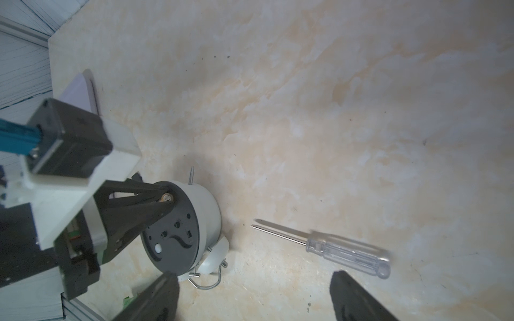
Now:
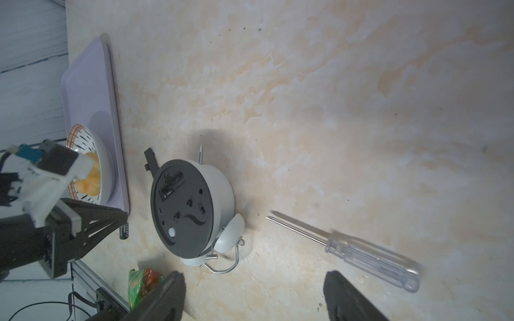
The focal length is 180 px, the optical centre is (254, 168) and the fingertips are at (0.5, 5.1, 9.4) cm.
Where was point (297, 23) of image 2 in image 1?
[259, 49]
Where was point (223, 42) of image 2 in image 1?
[197, 69]
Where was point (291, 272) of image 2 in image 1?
[279, 277]
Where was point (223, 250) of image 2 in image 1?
[209, 271]
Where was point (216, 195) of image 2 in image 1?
[201, 213]
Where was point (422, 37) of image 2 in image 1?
[362, 53]
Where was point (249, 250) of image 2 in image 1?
[239, 261]
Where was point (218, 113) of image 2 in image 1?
[198, 133]
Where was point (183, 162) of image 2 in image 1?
[169, 183]
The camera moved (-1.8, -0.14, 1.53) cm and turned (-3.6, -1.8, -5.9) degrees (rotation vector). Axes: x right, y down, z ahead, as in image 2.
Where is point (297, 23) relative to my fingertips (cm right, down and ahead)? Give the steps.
Same point in image 1: (259, 49)
Lens distortion: small, but non-square pixels can throw off triangulation
Estimated depth: about 19.0 cm
Right of the camera: about 4.5 cm
Down from the camera: about -14.3 cm
Offset = (right, down, depth) - fingertips = (4.5, -14.3, 19.0) - (0.5, 5.1, 9.4) = (4.0, -19.4, 9.6) cm
Is that point where the fingertips would close? no
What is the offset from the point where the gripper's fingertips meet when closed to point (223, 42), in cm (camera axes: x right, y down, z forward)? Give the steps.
Same point in image 1: (197, 69)
Lens distortion: small
Corrected for the turn = (197, 69) rotated by (3.6, 1.8, 5.9) degrees = (212, 49)
Shift in x = 212 - 223 = -11 px
Pixels from centre = 212 - 254 = -42 px
Depth = (focal length * move right - pixels from centre * move ahead) / shift = (180 * (-1.8) - (-42) * 1.53) / (-11) = (-324 - (-64.26)) / (-11) = -259.74 / (-11) = 23.6 cm
Right of the camera: about -4.1 cm
Down from the camera: about -15.5 cm
Offset = (right, down, depth) - fingertips = (-4.1, -15.5, 23.6) - (0.5, 5.1, 9.4) = (-4.6, -20.6, 14.2) cm
Is that point where the fingertips would close? no
